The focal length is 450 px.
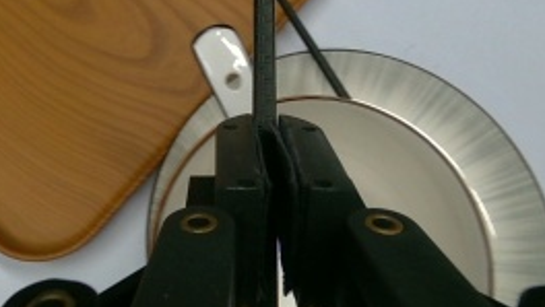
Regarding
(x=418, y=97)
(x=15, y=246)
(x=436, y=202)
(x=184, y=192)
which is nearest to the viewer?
(x=184, y=192)

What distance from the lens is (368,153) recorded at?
0.19m

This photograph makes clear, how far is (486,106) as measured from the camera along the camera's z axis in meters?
0.26

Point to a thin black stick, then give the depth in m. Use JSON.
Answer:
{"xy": [265, 3], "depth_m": 0.109}

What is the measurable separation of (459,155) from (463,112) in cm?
2.2

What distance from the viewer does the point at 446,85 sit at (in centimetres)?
22.9

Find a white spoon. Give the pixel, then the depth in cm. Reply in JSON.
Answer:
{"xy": [230, 73], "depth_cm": 15.5}

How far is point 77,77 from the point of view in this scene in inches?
9.17

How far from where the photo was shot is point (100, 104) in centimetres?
23.0

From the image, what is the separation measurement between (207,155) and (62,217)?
98 mm

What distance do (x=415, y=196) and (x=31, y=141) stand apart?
0.608 ft

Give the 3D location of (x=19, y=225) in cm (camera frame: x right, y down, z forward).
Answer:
(-12.3, 3.5, 20.7)

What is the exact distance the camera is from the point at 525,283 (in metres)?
0.21

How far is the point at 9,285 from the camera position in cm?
20.2

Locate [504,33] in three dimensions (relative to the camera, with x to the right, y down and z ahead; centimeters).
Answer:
(13.7, -7.2, 27.9)

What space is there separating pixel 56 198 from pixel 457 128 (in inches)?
7.92

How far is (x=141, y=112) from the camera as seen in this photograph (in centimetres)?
23.2

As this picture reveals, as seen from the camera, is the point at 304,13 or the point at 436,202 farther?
the point at 304,13

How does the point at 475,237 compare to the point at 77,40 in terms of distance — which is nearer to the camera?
the point at 475,237
